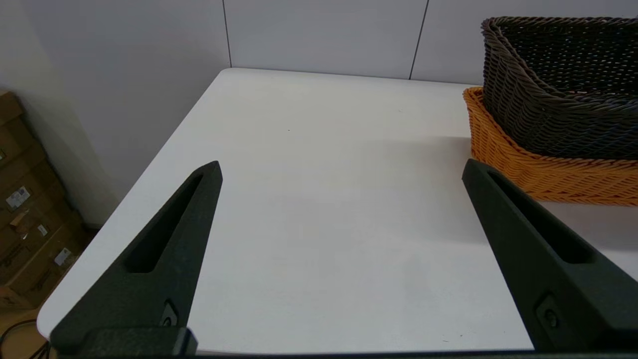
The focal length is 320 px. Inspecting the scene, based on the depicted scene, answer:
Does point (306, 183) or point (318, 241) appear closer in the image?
point (318, 241)

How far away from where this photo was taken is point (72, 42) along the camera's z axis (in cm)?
68.9

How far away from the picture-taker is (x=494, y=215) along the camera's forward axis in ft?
0.331

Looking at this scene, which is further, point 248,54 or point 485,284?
point 248,54

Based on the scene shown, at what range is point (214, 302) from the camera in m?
0.292

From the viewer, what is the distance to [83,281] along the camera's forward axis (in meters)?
0.287

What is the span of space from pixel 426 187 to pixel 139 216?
363 mm

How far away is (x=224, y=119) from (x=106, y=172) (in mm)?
616

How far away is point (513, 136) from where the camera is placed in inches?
15.16

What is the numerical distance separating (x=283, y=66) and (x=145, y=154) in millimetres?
474

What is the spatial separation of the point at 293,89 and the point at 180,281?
0.618 meters

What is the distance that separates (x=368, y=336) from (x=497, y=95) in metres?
0.329

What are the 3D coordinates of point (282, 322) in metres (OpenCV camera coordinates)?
(-0.036, 0.122, 0.283)

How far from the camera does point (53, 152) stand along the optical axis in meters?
0.894

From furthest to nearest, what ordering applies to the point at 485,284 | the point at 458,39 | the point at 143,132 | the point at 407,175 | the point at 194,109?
1. the point at 143,132
2. the point at 458,39
3. the point at 194,109
4. the point at 407,175
5. the point at 485,284

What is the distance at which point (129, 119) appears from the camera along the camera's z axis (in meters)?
0.814

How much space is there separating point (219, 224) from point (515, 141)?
1.192 ft

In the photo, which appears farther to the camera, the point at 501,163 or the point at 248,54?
the point at 248,54

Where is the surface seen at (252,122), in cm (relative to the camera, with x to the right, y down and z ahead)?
(-12.0, -10.3, 54.1)

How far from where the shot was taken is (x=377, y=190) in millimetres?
435

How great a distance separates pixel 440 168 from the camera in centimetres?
48.9

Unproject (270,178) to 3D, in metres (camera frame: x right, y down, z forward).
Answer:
(-0.072, -0.008, 0.434)

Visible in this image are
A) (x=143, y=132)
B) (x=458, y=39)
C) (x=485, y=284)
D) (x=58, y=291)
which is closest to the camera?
(x=58, y=291)
